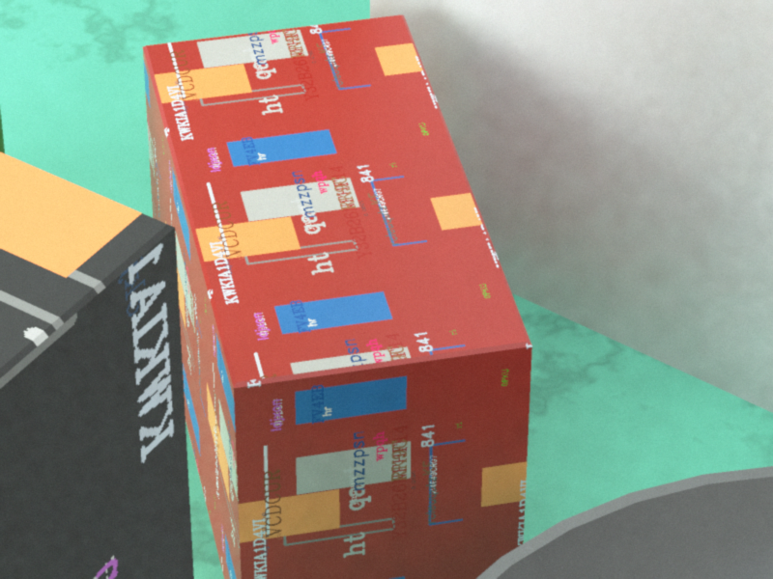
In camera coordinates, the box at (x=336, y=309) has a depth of 621 millimeters.
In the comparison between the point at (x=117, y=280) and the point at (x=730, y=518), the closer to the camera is the point at (x=117, y=280).
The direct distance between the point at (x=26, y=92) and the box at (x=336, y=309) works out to 224 millimeters.
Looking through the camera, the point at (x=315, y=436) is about 616 millimeters away.
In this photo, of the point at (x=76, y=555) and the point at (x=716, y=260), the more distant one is the point at (x=716, y=260).
